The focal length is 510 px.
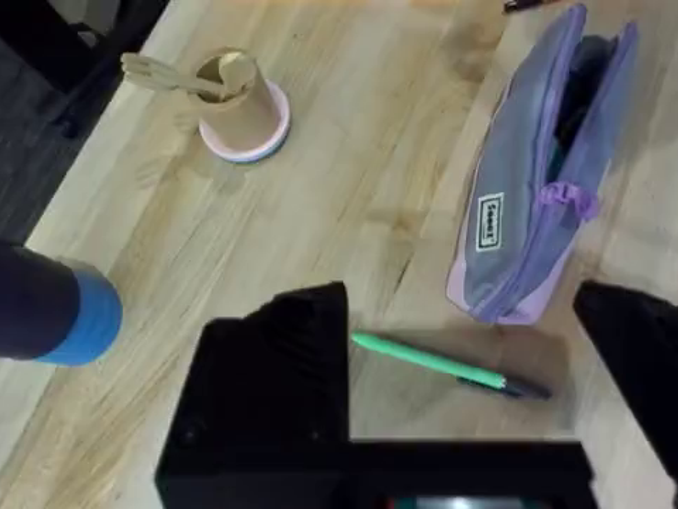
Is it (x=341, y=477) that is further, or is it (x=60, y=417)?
(x=60, y=417)

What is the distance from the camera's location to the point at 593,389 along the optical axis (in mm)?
364

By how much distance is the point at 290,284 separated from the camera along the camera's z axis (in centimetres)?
41.3

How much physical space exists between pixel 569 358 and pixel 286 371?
0.298 meters

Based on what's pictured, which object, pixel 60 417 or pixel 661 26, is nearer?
pixel 60 417

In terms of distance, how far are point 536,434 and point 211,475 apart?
0.318 m

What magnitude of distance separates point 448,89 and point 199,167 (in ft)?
0.744

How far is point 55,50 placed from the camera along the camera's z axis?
1.327 metres

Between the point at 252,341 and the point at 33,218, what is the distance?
5.013ft

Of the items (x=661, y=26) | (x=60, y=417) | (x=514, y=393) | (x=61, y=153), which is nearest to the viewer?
(x=514, y=393)

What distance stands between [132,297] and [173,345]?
5.6 cm

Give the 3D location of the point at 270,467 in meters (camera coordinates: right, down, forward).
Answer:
(-0.014, 0.043, 0.105)

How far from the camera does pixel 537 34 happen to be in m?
0.449

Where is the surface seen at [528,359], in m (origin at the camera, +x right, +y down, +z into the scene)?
(0.139, 0.077, 0.375)

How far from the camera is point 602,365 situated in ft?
1.205

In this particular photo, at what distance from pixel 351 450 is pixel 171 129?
0.423 metres

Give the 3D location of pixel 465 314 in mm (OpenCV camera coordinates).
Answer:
(96, 46, 389)

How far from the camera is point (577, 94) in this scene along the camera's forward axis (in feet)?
1.211

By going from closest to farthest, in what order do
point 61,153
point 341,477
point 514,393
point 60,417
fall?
point 341,477
point 514,393
point 60,417
point 61,153

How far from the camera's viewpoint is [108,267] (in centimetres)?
43.8

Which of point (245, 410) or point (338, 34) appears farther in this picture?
point (338, 34)

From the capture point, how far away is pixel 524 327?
382mm

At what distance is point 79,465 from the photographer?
394mm
